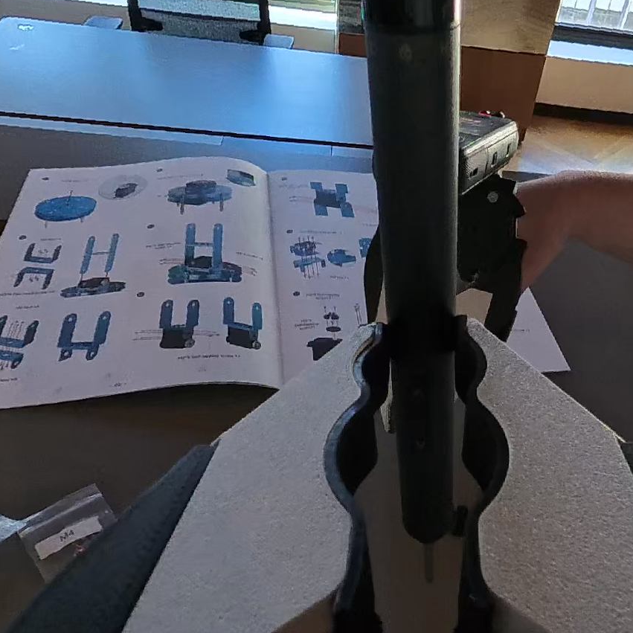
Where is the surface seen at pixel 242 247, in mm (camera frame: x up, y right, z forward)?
(52, -48, 512)

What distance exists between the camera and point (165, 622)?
7.0 cm

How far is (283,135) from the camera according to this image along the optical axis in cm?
156.9

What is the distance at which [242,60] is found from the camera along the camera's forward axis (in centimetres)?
190.9

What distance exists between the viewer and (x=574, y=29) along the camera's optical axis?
3316 mm

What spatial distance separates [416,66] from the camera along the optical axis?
0.103 meters

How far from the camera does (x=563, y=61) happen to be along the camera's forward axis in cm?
308.1

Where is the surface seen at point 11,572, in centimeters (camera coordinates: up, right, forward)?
(-12.9, -14.4, 31.8)

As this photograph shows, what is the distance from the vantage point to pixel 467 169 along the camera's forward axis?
0.265 m

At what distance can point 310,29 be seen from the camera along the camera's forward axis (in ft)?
10.181

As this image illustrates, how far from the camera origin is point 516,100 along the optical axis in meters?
2.908
